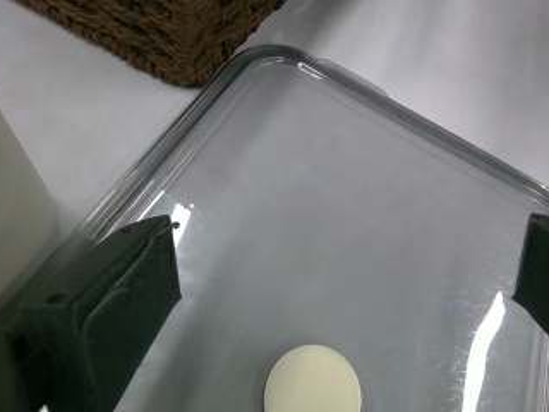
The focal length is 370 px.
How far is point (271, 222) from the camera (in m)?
0.159
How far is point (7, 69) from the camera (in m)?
0.158
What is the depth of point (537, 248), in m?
0.083
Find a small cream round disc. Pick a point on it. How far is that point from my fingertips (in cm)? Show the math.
Where the fingertips would meet: pixel (342, 230), depth ≈ 11.4 cm
Small cream round disc: pixel (311, 385), depth ≈ 13.1 cm
Forward = object depth − fingertip depth = 13.1 − 11.4 = 1.7 cm
Right of the fingertips ≈ -0.9 cm
Down from the fingertips ≈ 5.6 cm
Total distance = √(forward² + right² + down²) = √(1.7² + (-0.9)² + 5.6²) = 5.9 cm
